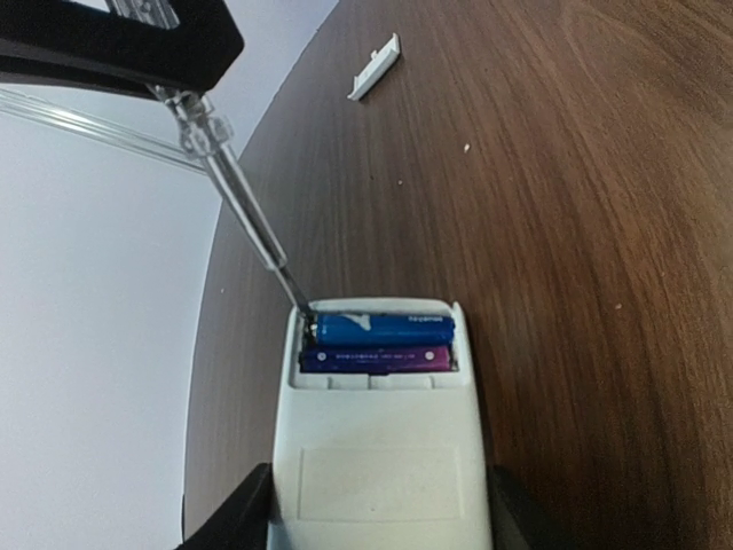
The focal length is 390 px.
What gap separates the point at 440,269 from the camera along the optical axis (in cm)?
14.0

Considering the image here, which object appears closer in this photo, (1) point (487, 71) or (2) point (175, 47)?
(2) point (175, 47)

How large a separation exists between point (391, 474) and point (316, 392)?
29mm

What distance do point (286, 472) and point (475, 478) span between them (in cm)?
4.5

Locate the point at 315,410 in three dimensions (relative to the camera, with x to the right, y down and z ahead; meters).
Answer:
(-0.016, 0.031, 0.094)

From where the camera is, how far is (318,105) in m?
0.331

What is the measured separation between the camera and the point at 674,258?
0.234 ft

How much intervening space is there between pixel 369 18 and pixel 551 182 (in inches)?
11.33

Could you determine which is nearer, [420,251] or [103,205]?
[420,251]

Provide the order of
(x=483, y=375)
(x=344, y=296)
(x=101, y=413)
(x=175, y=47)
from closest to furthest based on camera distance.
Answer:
(x=175, y=47)
(x=483, y=375)
(x=344, y=296)
(x=101, y=413)

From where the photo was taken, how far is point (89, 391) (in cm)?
46.5

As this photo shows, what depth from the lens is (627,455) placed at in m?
0.069

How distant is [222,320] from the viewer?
0.435 m

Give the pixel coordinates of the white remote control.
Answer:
(384, 460)

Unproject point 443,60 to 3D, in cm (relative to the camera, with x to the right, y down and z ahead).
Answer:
(3.5, -11.7, 17.3)

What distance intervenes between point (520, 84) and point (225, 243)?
1.667 ft

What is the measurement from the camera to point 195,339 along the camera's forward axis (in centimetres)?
60.9

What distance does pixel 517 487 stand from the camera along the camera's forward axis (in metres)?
0.077
